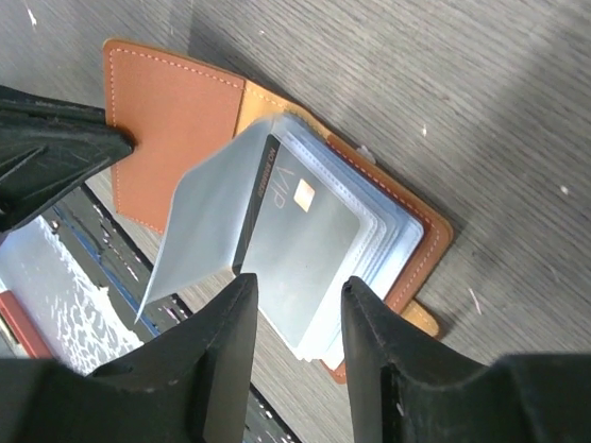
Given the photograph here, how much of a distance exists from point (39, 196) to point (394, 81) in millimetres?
175

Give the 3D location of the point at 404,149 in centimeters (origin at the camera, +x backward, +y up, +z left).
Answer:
(-15.5, 2.4, -3.7)

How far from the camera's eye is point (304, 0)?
0.160 meters

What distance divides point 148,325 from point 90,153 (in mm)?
206

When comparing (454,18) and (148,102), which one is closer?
(454,18)

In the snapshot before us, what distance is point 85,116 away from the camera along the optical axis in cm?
20.6

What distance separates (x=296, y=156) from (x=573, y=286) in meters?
0.101

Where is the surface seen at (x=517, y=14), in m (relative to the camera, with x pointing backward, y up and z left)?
(-0.117, 0.053, -0.057)

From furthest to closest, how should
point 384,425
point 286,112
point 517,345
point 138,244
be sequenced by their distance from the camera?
point 138,244, point 286,112, point 517,345, point 384,425

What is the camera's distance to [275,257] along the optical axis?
0.648 feet

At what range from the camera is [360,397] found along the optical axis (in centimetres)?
9.2

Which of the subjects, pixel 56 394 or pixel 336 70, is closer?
pixel 56 394

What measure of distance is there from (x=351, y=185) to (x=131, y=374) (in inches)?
4.19

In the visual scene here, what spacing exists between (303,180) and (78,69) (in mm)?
209

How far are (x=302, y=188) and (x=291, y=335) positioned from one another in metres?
0.071

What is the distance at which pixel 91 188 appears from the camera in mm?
360

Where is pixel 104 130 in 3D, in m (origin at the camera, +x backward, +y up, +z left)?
(-0.205, 0.040, 0.084)

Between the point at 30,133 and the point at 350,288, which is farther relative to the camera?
the point at 30,133

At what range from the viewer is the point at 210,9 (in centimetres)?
19.5

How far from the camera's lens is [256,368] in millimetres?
285

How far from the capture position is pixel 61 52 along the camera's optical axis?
1.011ft

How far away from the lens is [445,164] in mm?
146

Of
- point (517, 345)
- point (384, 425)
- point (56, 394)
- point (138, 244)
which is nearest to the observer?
point (56, 394)
